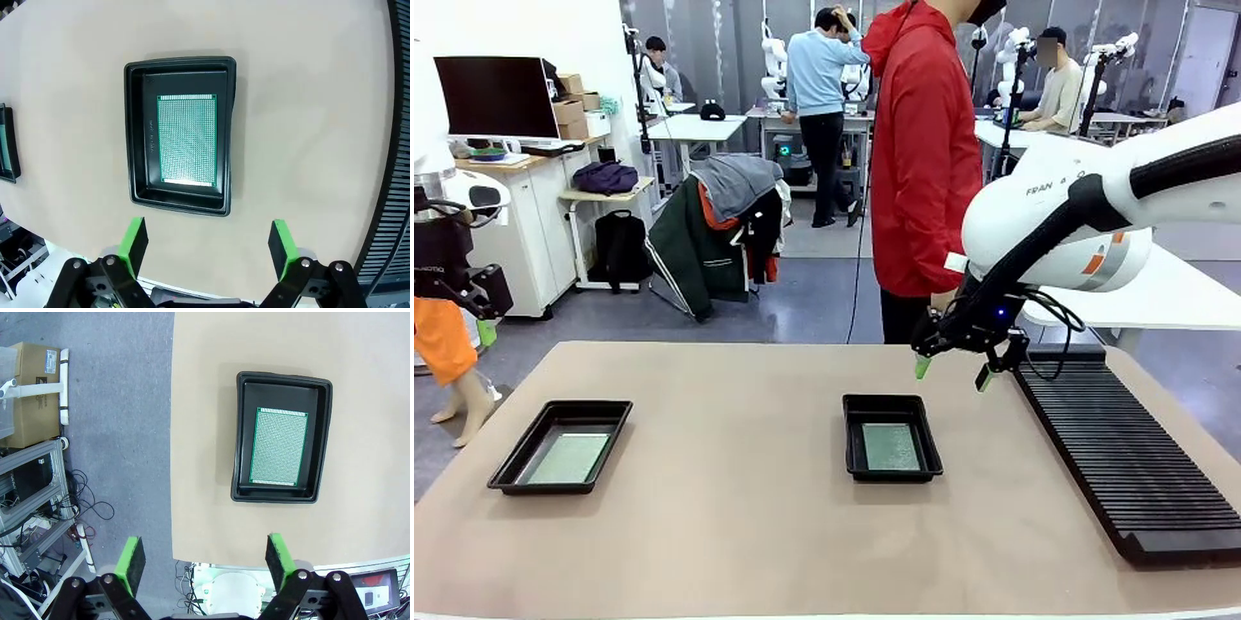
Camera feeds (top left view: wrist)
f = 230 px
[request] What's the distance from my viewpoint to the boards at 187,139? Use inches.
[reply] 11.6in
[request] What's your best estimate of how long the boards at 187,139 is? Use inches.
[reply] 4.7in
